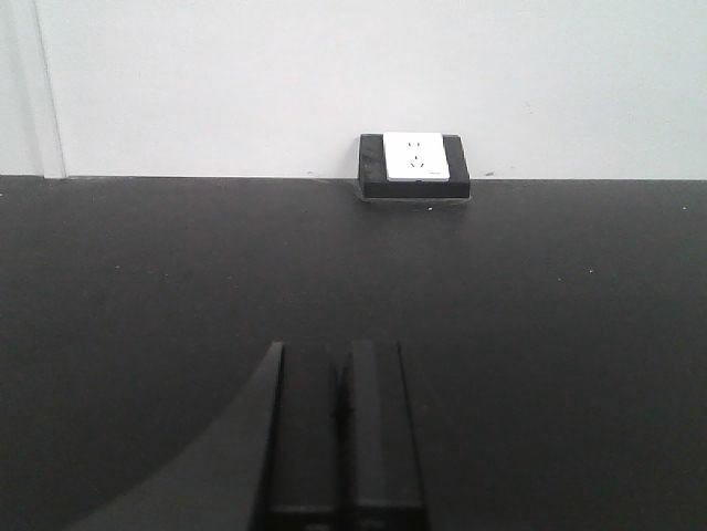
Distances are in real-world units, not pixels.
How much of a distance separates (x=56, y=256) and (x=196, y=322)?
20.1cm

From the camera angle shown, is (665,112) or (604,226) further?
(665,112)

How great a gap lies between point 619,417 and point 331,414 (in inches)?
13.25

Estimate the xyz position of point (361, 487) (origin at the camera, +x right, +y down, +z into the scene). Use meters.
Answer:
(0.003, 0.035, 0.078)

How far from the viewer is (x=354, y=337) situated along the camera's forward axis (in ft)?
1.429

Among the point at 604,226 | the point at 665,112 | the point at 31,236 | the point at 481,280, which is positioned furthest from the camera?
the point at 665,112

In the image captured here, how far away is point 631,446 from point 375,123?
21.50 inches

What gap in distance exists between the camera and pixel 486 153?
813 mm

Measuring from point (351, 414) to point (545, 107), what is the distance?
2.578 feet

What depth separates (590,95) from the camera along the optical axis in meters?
0.784

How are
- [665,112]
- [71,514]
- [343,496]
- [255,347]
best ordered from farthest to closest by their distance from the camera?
[665,112], [255,347], [71,514], [343,496]

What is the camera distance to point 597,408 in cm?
36.9

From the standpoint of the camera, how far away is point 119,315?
0.455 metres

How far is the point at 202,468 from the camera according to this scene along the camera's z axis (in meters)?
0.078

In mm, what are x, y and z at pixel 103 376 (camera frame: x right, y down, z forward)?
(-165, 95, 384)

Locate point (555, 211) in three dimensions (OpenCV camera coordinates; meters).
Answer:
(0.279, -0.038, 0.704)

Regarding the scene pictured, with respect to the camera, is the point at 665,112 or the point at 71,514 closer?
the point at 71,514

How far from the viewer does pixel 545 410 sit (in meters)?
0.365

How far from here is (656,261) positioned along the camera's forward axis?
0.580 meters

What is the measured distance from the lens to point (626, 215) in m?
0.698

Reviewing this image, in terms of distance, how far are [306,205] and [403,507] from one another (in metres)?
0.633

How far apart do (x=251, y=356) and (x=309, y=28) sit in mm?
476

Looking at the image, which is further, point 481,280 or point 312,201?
point 312,201
